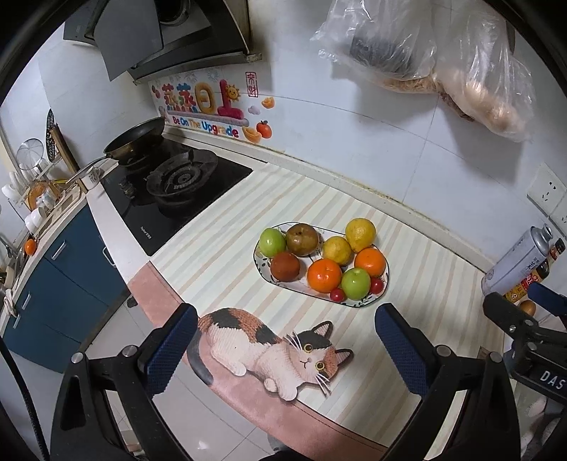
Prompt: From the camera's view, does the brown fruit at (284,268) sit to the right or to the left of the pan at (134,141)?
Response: Right.

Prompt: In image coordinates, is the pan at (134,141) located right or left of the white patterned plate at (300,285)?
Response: Left.

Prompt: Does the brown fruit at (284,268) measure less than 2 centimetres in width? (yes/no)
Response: No.

